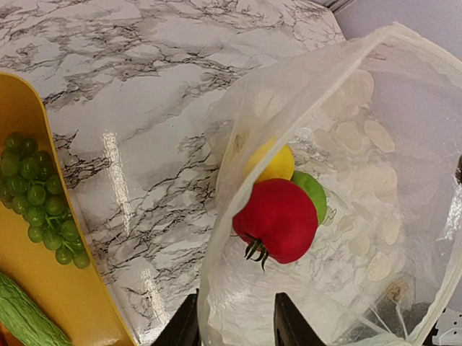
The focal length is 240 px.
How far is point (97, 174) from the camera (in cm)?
22.7
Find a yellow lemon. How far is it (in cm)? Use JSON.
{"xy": [281, 167], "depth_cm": 23.7}
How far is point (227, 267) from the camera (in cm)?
27.0
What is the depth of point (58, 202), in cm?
17.7
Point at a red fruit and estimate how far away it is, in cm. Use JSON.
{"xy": [276, 223], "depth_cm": 18.6}
